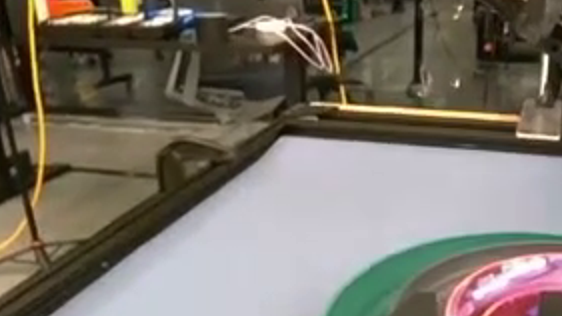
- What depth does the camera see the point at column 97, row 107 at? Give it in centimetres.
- About 398 centimetres.
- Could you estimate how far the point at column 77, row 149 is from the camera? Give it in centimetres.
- About 352 centimetres.
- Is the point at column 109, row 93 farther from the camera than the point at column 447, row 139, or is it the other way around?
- The point at column 109, row 93.
